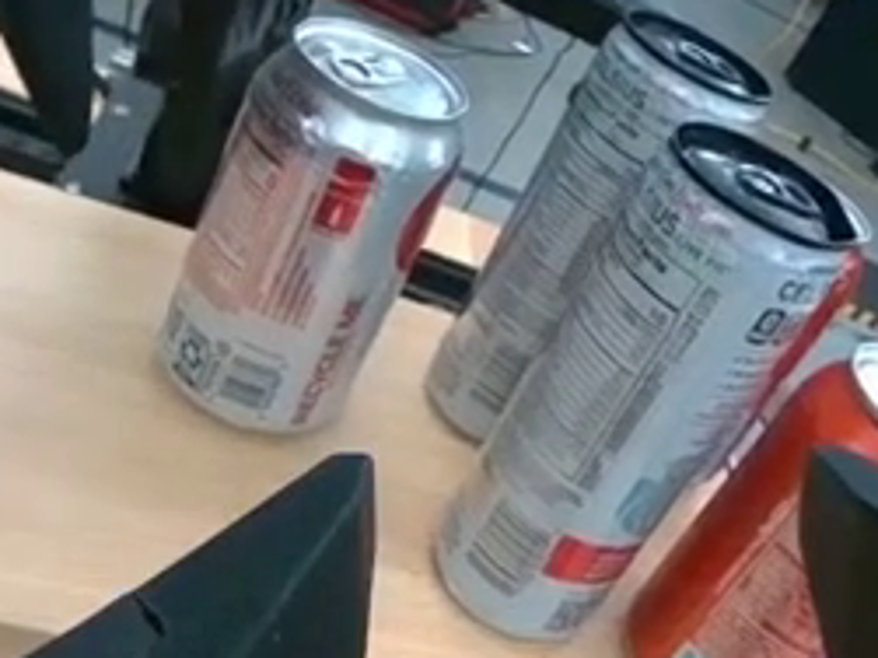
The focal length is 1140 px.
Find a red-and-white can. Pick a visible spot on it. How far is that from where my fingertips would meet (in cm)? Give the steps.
Where the fingertips would meet: pixel (606, 488), depth ~ 10.9 cm
Red-and-white can: pixel (302, 232), depth ~ 33.0 cm
Ahead = object depth - fingertip depth = 33.0 - 10.9 = 22.1 cm
Right of the fingertips ~ -6.7 cm
Down from the fingertips ~ -3.6 cm
Distance = sqrt(ahead**2 + right**2 + down**2) = sqrt(22.1**2 + (-6.7)**2 + (-3.6)**2) = 23.4 cm
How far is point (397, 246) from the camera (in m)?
0.344
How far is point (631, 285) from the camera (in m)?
0.297
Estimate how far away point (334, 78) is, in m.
0.319
